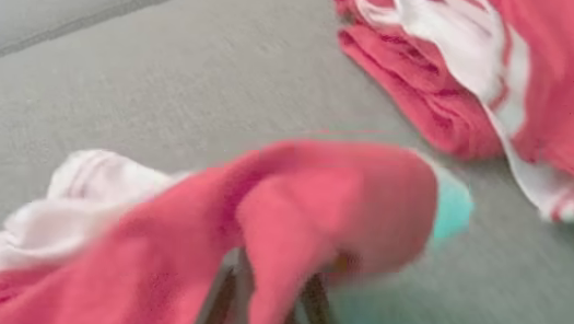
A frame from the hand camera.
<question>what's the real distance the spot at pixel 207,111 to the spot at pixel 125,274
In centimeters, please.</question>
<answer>15.2 centimeters</answer>
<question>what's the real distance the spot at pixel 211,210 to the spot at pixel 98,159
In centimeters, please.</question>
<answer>10.2 centimeters</answer>
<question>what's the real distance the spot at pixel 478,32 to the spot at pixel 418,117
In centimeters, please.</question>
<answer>3.7 centimeters</answer>
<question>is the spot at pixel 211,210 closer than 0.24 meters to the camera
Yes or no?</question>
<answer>yes</answer>
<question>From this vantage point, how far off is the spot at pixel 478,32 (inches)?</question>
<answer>8.1 inches</answer>
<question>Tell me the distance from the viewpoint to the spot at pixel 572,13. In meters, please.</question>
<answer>0.212 meters</answer>
